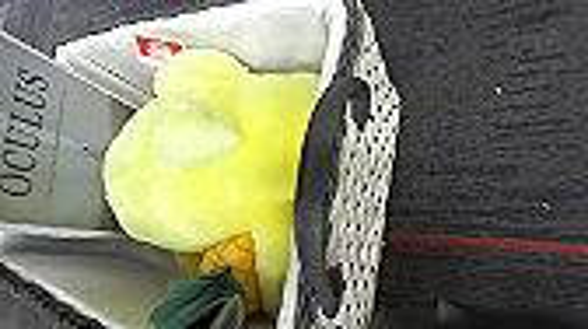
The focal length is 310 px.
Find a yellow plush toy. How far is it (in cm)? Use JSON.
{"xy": [201, 162], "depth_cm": 22.6}
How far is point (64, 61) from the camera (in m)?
0.366
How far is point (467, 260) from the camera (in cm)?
27.7
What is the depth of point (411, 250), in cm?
30.0
